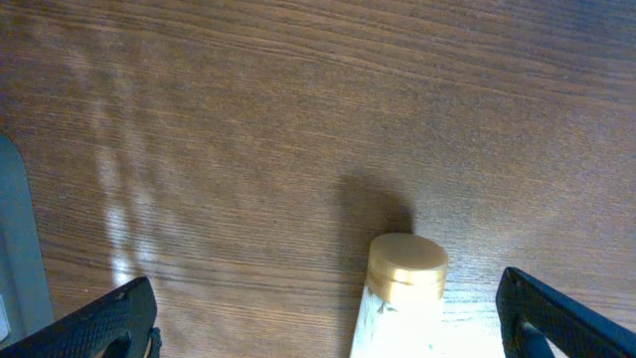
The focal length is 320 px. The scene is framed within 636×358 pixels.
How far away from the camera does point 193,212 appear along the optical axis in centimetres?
22.0

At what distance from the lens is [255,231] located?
0.736 feet

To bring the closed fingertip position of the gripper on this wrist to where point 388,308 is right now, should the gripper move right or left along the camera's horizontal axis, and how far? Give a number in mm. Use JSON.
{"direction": "right", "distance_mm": 42}

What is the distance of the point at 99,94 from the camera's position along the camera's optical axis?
202 mm

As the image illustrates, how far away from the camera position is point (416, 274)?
0.599 ft

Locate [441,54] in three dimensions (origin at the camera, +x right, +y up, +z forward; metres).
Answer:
(0.077, 0.079, 0.201)

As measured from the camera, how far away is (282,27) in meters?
0.196

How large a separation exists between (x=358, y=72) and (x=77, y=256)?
231 mm

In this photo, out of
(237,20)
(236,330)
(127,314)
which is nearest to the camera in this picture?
(127,314)

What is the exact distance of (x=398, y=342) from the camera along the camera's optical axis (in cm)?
19.8

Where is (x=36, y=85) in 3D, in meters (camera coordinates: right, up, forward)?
(-0.177, 0.059, 0.200)

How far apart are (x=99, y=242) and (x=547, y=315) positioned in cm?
25.5

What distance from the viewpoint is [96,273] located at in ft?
0.751

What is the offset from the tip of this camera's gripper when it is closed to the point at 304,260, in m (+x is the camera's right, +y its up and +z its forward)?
(-0.009, -0.024, 0.135)

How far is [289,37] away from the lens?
197 mm

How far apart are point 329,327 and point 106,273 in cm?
16.7

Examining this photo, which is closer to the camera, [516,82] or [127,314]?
[127,314]

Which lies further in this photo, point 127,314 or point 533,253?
point 533,253

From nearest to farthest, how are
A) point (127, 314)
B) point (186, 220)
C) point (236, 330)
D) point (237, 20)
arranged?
1. point (127, 314)
2. point (237, 20)
3. point (186, 220)
4. point (236, 330)

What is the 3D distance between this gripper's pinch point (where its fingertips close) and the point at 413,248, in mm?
125

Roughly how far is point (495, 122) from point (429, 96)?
48 millimetres

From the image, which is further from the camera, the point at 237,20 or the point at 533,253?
the point at 533,253

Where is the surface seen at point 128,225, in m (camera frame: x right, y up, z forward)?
(-0.131, -0.031, 0.221)

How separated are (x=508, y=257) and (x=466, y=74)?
13.4cm

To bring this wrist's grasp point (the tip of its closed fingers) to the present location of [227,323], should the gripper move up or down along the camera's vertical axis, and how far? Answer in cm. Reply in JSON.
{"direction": "down", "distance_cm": 7.4}

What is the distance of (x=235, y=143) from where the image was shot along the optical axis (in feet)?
0.691

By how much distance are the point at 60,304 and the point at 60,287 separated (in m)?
0.014
